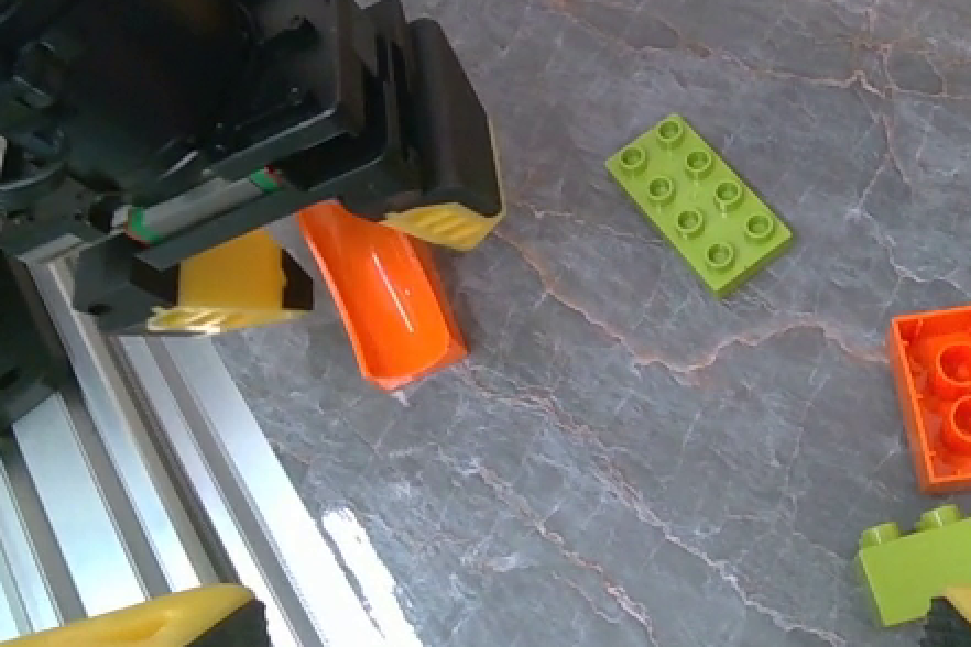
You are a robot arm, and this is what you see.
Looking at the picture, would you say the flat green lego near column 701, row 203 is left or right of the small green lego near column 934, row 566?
left
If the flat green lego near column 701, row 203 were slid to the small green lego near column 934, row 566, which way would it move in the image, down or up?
down
